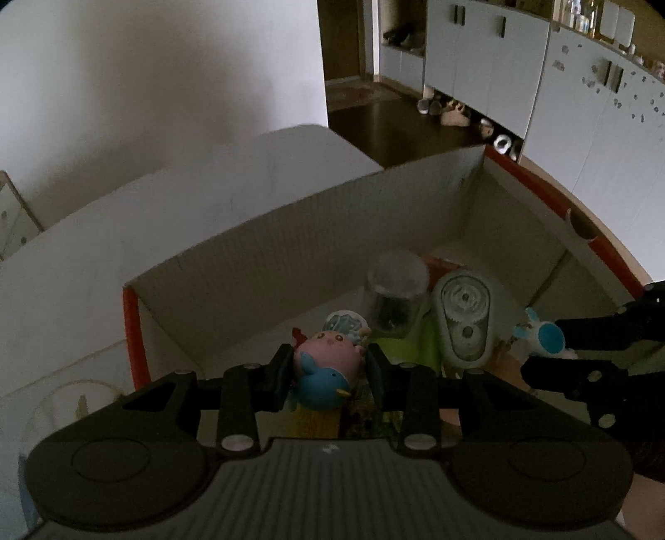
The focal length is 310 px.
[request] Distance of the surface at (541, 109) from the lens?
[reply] 125.6 cm
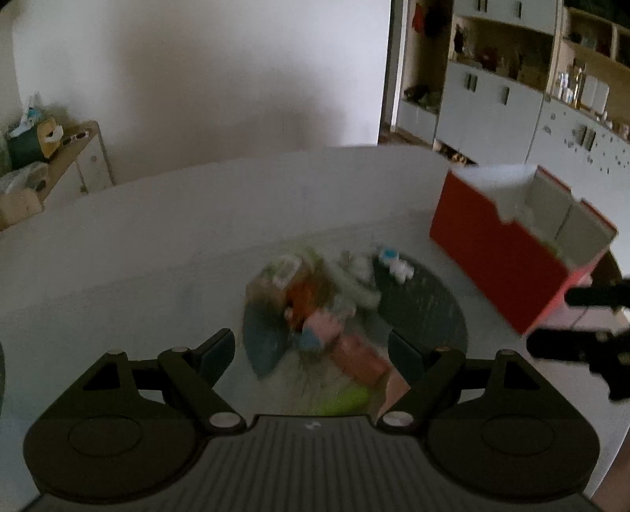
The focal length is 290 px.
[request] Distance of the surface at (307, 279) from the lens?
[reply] 31.0 cm
